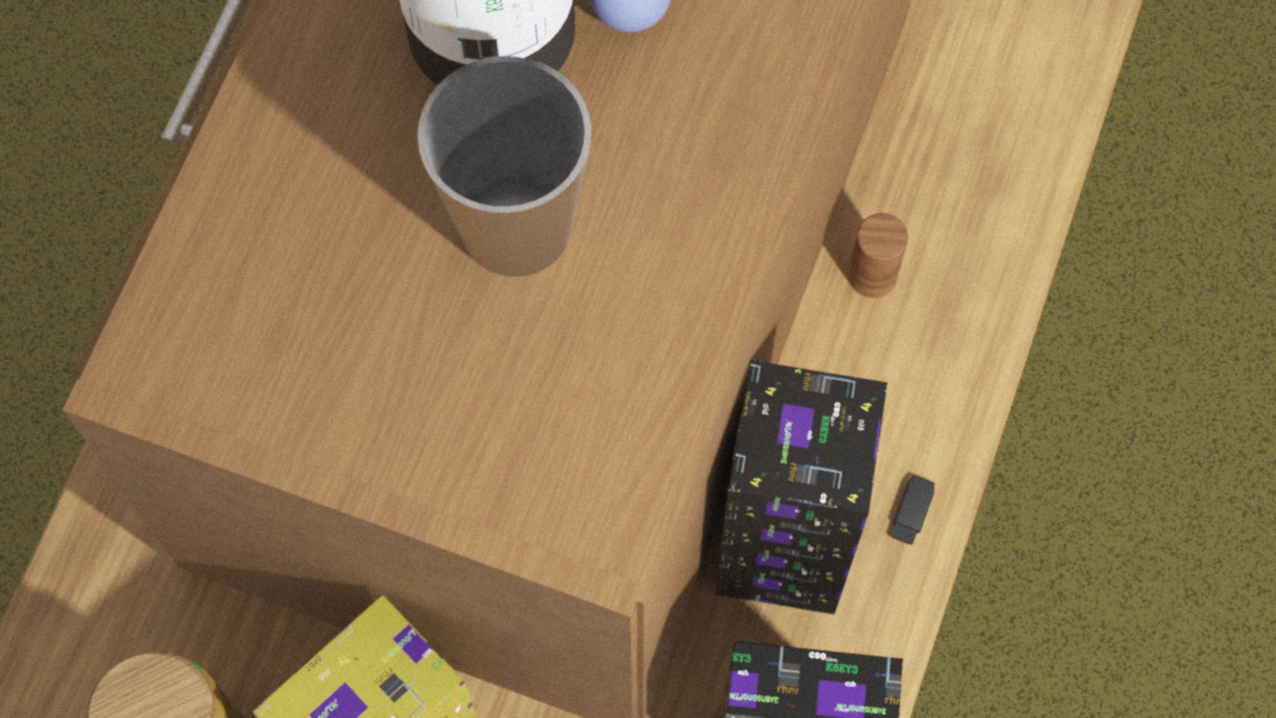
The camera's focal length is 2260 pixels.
<question>The cylinder at (x=877, y=255) — depth? No need to be exact.</question>
<answer>1.4m</answer>
<question>What depth would a depth sensor at the camera report for the point at (x=1032, y=684)? No need to be exact.</question>
<answer>2.3m</answer>
<question>which one closer to camera, the cup at (x=507, y=160) or the plug at (x=913, y=509)?</question>
<answer>the cup</answer>
<question>Depth estimate for the box at (x=799, y=486), please. No need to be exact.</question>
<answer>1.2m</answer>
